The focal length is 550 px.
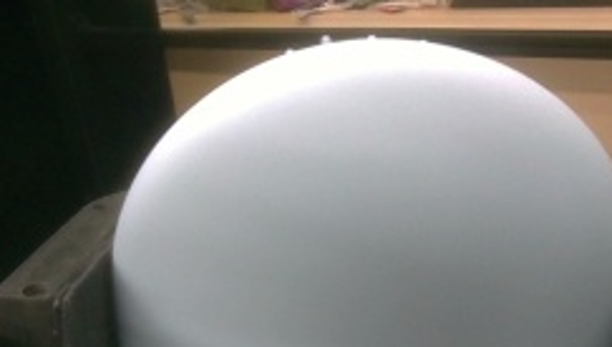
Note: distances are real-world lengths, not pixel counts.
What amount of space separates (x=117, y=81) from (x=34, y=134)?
0.789 feet

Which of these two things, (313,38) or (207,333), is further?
(313,38)

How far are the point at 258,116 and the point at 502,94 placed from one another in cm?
3.2

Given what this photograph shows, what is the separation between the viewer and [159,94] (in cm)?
139.7

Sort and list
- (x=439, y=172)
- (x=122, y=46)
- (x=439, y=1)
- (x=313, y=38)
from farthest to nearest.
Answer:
(x=439, y=1)
(x=122, y=46)
(x=313, y=38)
(x=439, y=172)

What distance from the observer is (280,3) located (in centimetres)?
165.7

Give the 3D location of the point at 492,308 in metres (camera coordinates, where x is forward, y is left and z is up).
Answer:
(0.070, -0.024, -0.017)

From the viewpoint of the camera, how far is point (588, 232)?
7.1 cm

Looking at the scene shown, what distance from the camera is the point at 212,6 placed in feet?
5.89

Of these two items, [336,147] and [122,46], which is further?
[122,46]

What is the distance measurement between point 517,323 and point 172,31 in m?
1.26

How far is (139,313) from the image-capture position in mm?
76

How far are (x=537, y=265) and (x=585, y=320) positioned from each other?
12mm

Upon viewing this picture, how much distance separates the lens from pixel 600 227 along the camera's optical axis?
0.238 feet

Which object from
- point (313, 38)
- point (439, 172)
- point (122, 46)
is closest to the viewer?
point (439, 172)

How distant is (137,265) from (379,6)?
5.187ft

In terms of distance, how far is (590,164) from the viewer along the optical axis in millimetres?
73

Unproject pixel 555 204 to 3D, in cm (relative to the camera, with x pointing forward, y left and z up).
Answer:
(7.0, -3.2, -0.4)

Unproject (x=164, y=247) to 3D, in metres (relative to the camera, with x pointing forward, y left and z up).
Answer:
(0.073, 0.019, -0.010)

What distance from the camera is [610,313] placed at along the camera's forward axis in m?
0.07

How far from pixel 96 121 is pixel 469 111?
1.43 metres

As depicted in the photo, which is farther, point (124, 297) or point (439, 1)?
point (439, 1)

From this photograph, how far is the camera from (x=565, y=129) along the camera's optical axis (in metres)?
0.07
